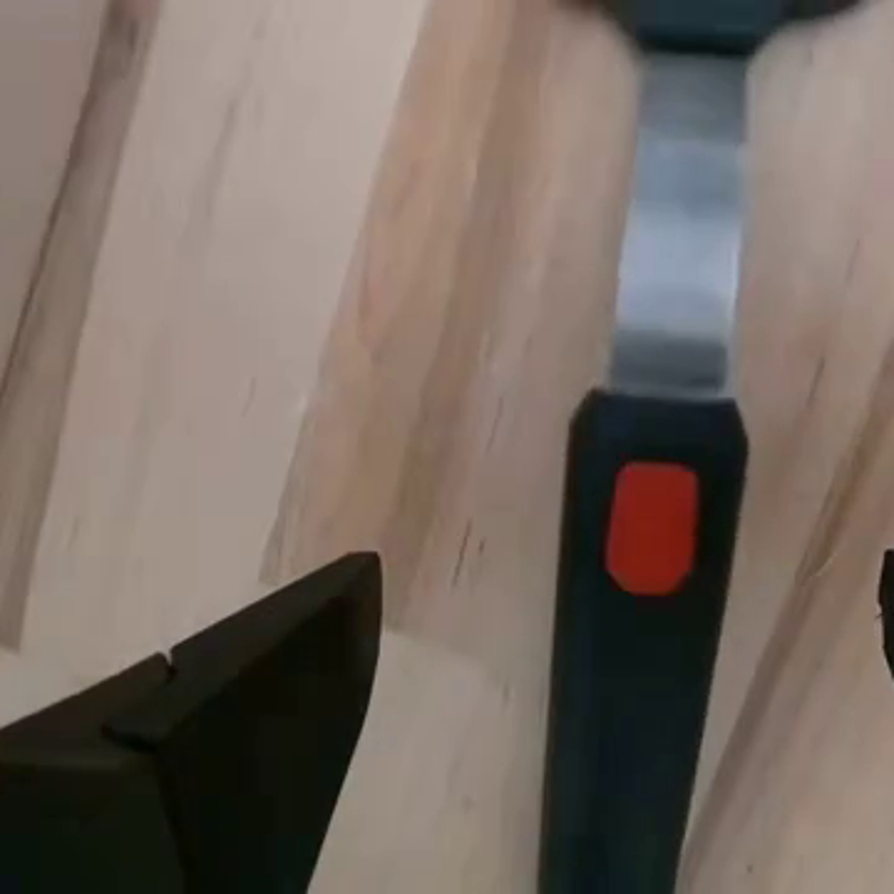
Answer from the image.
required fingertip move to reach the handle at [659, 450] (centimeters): 0.3 to the right, then 1.8 up, then 0.9 forward
